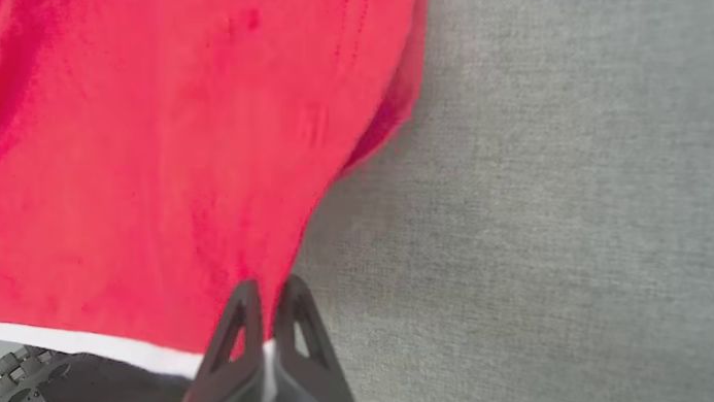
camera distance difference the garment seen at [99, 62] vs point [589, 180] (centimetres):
3
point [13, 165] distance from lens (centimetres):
18
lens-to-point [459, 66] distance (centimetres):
15
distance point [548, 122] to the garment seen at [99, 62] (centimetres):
15
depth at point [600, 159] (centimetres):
13
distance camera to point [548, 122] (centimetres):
14
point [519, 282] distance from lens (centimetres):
14
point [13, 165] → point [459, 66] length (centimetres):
17
